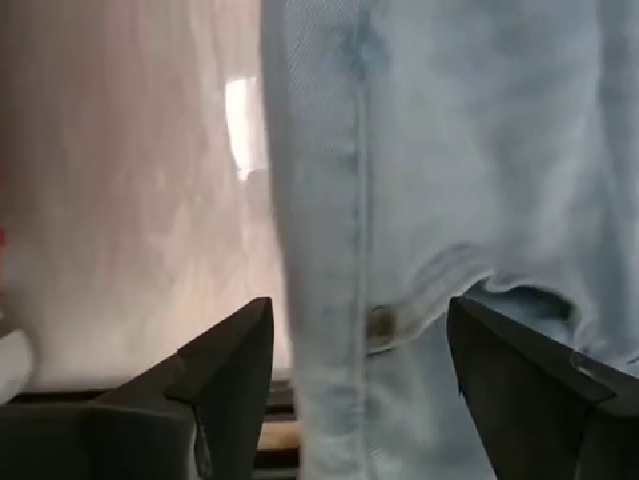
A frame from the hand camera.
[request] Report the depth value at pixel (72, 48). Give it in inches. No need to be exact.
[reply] Pixel (72, 48) sits about 10in away.
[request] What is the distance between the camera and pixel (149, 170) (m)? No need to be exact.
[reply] Roughly 0.27m.
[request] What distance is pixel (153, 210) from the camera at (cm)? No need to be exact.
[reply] Estimated at 27cm.
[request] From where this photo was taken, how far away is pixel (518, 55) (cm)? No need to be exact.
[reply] Looks like 23cm.
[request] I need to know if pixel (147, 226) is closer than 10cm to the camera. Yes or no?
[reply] no
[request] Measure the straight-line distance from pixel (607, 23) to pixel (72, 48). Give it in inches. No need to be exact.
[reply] I'd say 12in.
